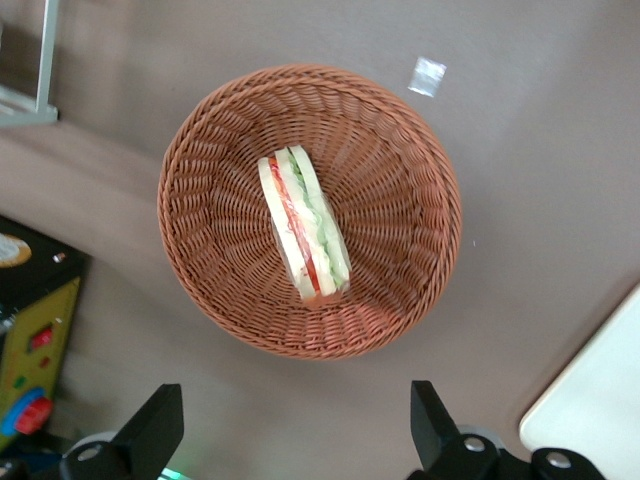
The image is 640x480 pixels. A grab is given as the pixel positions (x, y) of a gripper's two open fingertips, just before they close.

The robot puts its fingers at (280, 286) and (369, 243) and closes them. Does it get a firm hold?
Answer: Yes

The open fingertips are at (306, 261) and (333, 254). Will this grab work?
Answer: No

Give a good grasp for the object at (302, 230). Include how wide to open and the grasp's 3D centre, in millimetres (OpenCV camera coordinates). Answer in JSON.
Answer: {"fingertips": [[285, 267], [355, 248]], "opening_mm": 64, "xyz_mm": [-3, 11, 335]}

